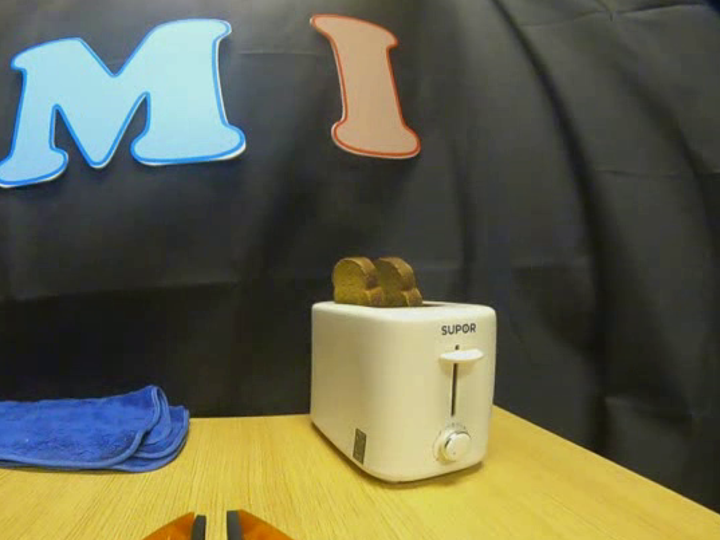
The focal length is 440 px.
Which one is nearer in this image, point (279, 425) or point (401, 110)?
point (279, 425)

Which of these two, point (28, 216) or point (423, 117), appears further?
point (423, 117)

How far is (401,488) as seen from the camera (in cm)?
32.3

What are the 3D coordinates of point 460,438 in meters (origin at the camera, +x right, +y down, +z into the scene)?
(0.092, 0.149, 0.326)

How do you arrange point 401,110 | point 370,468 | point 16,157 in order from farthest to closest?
point 401,110
point 16,157
point 370,468

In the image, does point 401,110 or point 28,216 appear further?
point 401,110

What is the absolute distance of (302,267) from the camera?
55.8cm

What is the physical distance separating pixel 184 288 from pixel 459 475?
15.55 inches

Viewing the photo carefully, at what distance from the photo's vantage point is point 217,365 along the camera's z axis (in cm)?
50.7

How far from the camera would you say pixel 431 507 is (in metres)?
0.290

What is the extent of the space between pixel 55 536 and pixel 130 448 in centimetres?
14.2

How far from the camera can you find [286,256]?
0.551 meters

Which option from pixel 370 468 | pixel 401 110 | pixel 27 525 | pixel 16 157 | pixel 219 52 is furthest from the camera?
pixel 401 110

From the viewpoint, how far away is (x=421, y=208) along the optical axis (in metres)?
0.639

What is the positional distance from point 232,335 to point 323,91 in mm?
428

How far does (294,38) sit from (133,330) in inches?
22.45

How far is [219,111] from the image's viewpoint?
21.24 inches

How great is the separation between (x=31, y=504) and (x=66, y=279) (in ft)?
1.079

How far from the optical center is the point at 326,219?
57.9cm

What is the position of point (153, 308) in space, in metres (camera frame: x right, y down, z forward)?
(-0.252, 0.052, 0.482)

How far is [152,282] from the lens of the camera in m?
0.483

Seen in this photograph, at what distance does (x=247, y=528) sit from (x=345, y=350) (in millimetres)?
286

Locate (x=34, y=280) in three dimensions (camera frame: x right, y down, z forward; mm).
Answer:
(-403, 3, 427)
